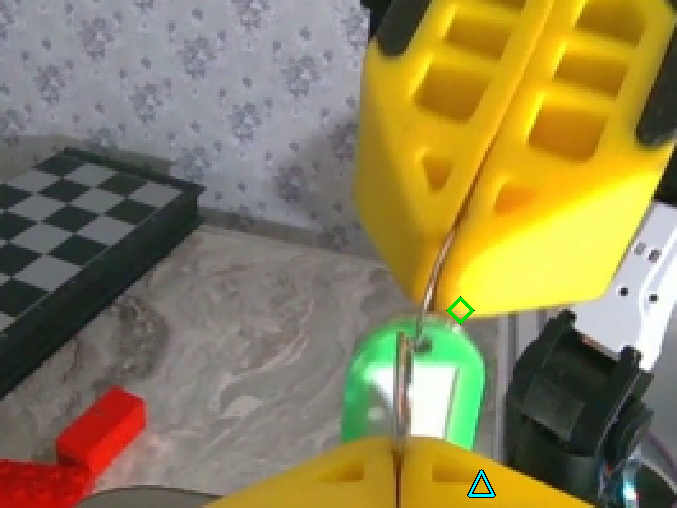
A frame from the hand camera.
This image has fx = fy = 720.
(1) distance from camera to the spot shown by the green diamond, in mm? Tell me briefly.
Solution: Around 109 millimetres.
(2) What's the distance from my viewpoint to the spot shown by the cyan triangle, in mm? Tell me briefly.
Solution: I'd say 78 millimetres.
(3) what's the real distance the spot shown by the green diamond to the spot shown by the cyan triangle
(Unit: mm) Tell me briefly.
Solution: The distance is about 35 millimetres.
